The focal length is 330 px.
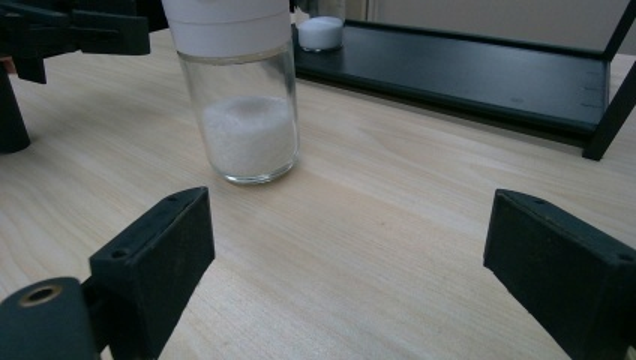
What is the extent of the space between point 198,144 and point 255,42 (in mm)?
122

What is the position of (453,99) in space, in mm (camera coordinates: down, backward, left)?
(-66, -262, -110)

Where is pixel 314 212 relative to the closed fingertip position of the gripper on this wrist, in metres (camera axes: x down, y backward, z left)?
(0.009, -0.074, 0.011)

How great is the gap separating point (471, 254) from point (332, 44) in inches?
11.89

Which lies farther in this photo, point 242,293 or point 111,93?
point 111,93

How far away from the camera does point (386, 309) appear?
13.9 centimetres

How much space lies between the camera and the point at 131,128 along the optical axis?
267mm

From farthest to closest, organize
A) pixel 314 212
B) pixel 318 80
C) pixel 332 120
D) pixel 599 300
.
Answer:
pixel 318 80 > pixel 332 120 > pixel 314 212 > pixel 599 300

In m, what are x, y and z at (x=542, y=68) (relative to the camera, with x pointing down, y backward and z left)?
(-0.114, -0.325, -0.227)

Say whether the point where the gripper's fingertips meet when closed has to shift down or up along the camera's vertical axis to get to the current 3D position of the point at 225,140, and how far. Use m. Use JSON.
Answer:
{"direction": "up", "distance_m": 0.031}

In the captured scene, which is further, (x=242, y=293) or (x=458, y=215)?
(x=458, y=215)

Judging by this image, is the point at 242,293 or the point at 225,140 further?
the point at 225,140

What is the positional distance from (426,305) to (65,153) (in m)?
0.27

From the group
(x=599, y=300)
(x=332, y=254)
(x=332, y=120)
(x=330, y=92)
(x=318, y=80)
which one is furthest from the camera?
(x=318, y=80)

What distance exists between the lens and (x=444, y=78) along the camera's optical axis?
1.026 feet

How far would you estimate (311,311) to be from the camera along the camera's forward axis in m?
0.14

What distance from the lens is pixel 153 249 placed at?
0.213ft

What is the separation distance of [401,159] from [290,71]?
0.325 ft

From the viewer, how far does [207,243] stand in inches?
3.63

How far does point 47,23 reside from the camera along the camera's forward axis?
0.18m

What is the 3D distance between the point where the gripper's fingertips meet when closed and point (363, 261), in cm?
5.7

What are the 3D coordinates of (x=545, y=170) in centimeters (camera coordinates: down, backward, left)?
(-0.7, -21.2, -15.0)

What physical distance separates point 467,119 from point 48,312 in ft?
0.93

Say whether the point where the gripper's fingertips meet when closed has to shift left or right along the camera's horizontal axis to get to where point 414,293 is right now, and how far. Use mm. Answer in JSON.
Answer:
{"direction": "right", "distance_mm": 35}

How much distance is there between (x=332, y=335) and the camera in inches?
5.14

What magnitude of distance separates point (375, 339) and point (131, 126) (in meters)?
0.25

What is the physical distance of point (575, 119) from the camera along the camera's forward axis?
0.792 ft
